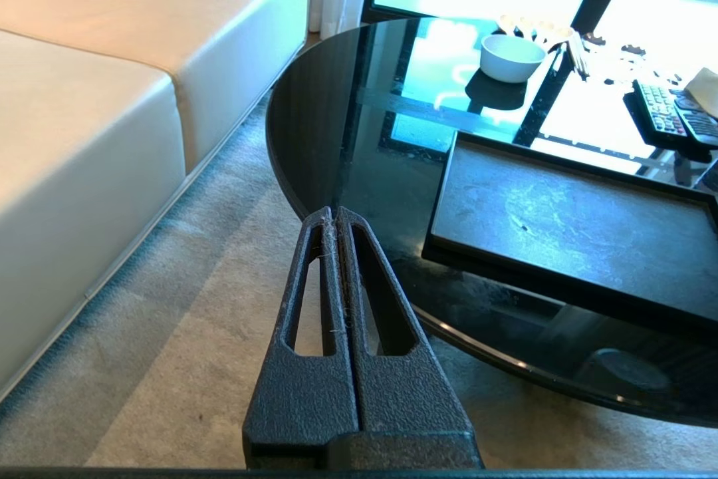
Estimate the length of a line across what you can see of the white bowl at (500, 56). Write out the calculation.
Physical size ≈ 10.4 cm
Edges: (480, 51), (537, 66)
Size in the image = sqrt((537 - 480)^2 + (66 - 51)^2) = 59 px
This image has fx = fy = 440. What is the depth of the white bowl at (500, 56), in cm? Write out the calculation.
Depth = focal length * physical size / size in the image = 440 * 10.4 / 59 = 77.6 cm
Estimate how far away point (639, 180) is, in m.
0.604
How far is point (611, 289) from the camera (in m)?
0.466
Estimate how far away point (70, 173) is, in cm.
64.8
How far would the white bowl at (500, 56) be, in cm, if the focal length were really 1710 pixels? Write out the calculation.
Depth = focal length * physical size / size in the image = 1710 * 10.4 / 59 = 301.4 cm
